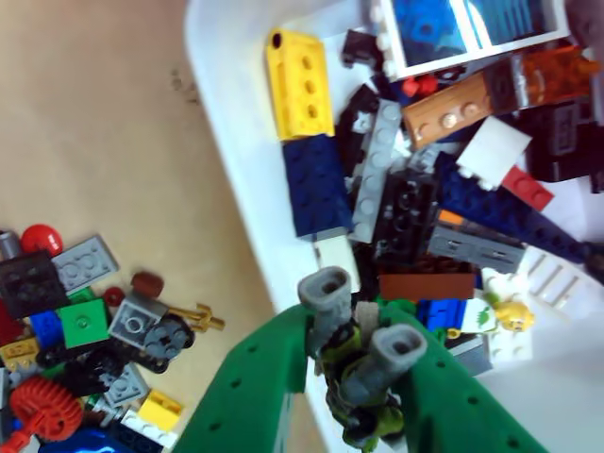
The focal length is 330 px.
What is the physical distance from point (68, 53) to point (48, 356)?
0.180 m

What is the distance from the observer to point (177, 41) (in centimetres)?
17.5

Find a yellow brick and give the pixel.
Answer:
(297, 81)

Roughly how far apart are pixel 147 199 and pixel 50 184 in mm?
58

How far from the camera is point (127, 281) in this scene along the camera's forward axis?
0.209 m

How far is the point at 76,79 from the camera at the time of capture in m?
0.181

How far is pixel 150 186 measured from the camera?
0.194 m

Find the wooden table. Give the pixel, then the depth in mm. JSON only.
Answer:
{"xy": [94, 123], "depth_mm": 186}

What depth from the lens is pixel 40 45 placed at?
176mm

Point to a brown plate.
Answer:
[427, 284]

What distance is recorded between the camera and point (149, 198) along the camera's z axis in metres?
0.195

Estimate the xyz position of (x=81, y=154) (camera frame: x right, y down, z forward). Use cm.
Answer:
(-12.7, -4.4, 19.0)

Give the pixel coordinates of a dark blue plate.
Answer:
(317,184)

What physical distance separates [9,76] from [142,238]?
0.115 m

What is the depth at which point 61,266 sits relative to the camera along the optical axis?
0.196m

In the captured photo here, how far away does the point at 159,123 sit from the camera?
18.5 cm

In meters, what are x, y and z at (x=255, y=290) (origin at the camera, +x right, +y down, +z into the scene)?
(-0.028, 0.038, 0.207)

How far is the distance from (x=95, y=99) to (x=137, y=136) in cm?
2.9
